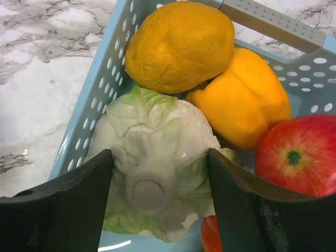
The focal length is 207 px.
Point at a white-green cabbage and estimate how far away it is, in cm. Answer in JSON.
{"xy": [157, 136], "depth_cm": 13.5}
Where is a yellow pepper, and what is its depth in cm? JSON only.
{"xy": [241, 99], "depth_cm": 15.5}
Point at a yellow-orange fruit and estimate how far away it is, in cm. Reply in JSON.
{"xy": [178, 44], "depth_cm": 13.3}
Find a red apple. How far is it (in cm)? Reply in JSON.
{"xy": [299, 152], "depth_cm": 12.2}
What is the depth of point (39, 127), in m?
0.202
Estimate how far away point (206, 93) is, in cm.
15.9
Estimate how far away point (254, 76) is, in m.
0.155
